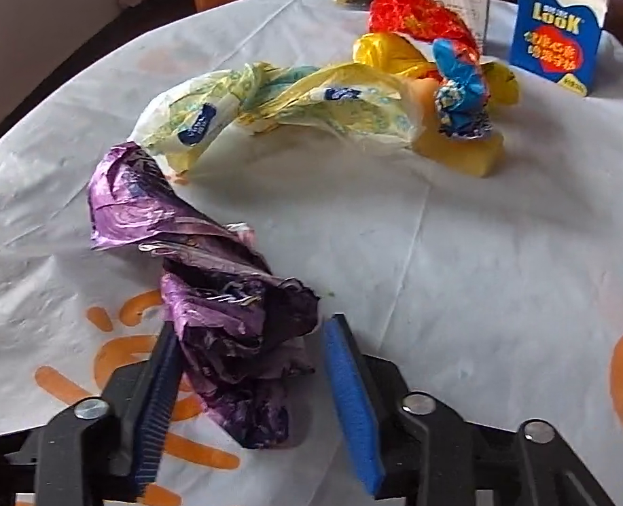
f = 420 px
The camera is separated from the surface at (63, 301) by 0.15 m.
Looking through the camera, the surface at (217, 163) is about 0.22 m away.
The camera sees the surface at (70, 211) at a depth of 0.19 m.
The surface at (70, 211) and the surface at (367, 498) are 0.19 m apart.
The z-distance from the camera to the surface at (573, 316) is 0.15 m.
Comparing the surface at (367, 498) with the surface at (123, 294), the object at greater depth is the surface at (123, 294).
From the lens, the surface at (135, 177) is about 0.16 m away.
